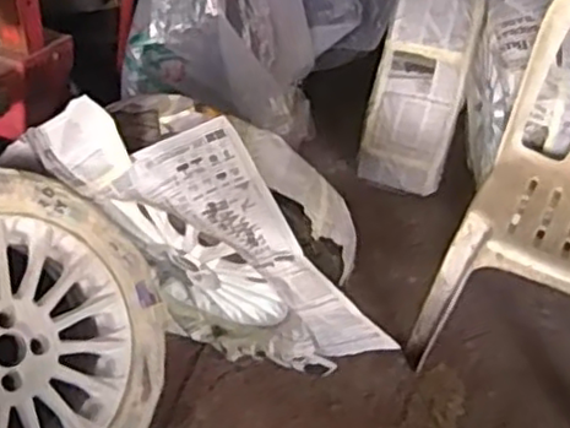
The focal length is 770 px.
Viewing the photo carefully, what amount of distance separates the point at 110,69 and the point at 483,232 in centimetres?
142.8

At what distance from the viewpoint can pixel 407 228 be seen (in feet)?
7.051

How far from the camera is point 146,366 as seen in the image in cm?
143.1

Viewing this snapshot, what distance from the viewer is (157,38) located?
69.35 inches

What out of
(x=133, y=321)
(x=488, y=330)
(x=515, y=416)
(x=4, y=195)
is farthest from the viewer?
(x=488, y=330)

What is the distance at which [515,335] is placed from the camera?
1914 millimetres

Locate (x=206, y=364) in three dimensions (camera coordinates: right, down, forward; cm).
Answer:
(-17.5, 33.7, 174.0)

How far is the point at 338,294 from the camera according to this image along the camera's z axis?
1338mm

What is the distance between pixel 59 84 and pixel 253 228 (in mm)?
667

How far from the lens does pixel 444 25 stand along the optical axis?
1.882m

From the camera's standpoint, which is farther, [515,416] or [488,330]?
[488,330]

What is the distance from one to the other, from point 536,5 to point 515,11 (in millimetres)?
50

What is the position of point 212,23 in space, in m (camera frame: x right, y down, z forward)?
(-0.164, -0.433, 1.759)

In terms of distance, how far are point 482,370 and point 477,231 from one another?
433mm

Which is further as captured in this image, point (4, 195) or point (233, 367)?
point (233, 367)

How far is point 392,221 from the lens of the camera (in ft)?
7.052

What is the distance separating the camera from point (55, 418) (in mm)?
1391

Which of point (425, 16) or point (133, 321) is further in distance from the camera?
point (425, 16)

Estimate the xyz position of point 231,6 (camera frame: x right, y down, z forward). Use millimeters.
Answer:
(-134, -517, 1925)

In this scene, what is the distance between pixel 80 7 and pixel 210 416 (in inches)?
57.58

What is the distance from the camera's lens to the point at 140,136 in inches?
53.49

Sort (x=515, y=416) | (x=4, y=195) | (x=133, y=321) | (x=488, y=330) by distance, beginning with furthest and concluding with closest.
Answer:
(x=488, y=330)
(x=515, y=416)
(x=133, y=321)
(x=4, y=195)

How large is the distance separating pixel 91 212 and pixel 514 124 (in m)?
0.930
